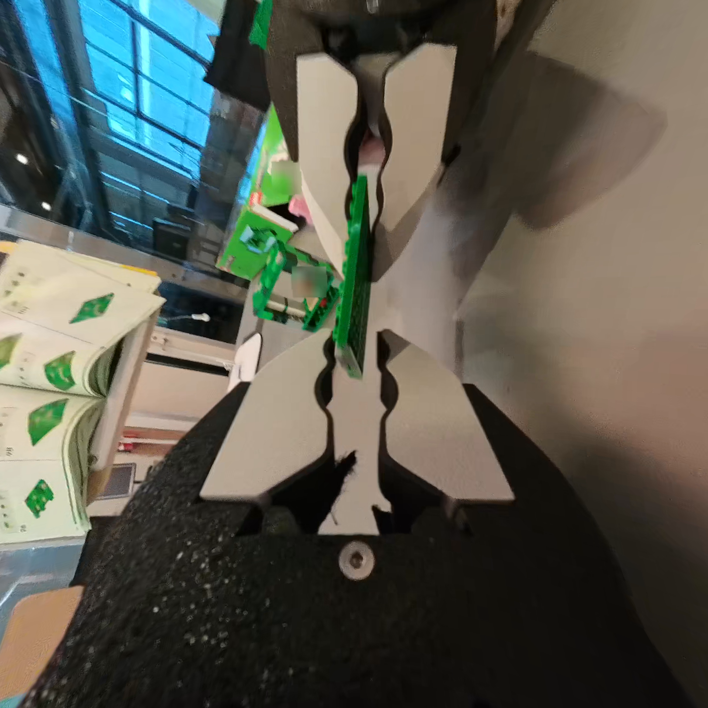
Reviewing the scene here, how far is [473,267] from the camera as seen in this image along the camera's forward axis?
156mm

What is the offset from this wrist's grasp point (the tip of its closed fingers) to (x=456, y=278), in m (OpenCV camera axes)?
(0.056, -0.032, 0.019)

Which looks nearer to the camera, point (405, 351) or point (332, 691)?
point (332, 691)

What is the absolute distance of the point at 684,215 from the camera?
92mm

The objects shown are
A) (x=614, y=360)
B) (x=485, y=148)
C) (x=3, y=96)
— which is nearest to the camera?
(x=614, y=360)

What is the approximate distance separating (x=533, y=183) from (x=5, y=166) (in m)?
5.435

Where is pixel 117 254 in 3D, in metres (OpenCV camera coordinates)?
(-2.548, -1.072, 3.204)

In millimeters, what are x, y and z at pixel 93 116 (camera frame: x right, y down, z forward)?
(-3579, -3265, 4081)

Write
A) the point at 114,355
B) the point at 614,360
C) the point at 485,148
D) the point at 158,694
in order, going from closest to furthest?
the point at 158,694 → the point at 614,360 → the point at 485,148 → the point at 114,355

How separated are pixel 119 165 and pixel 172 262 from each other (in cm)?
248.6

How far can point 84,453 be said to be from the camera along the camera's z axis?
14.10 inches

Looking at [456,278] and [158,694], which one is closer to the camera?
[158,694]

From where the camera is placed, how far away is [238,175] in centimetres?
368.2

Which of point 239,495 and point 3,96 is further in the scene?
point 3,96

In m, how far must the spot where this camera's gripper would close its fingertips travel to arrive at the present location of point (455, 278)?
0.068

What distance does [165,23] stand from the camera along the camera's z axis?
3.341 metres

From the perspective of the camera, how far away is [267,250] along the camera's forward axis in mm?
518

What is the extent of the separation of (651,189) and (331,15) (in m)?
0.135

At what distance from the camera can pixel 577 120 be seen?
128mm

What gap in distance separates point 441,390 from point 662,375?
0.064m

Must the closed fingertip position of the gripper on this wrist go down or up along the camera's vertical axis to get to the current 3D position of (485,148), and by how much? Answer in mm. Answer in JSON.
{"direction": "up", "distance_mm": 108}

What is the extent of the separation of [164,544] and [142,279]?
48.0 centimetres

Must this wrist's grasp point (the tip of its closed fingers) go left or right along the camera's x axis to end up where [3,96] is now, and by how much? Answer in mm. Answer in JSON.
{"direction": "left", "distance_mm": 3807}

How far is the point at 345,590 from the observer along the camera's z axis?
0.046m

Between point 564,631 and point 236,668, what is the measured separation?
0.149ft

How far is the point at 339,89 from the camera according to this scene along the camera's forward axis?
0.123 m

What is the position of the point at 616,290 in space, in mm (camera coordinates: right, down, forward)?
(90, -22, 102)
